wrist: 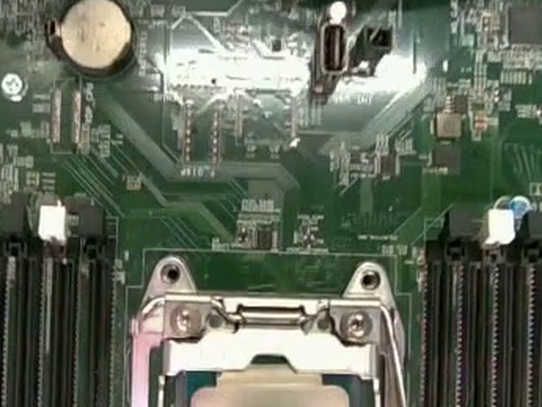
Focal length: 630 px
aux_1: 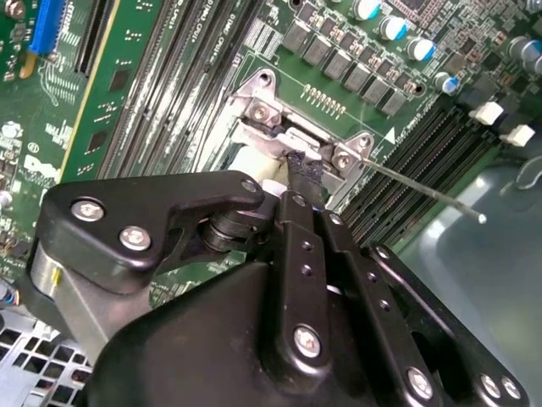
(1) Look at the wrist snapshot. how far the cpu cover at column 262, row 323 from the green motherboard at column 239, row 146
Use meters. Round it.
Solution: 0.05 m
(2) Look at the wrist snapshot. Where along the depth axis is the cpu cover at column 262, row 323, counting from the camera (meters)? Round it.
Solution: 0.17 m
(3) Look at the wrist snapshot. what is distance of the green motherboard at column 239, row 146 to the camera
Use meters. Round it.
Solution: 0.18 m
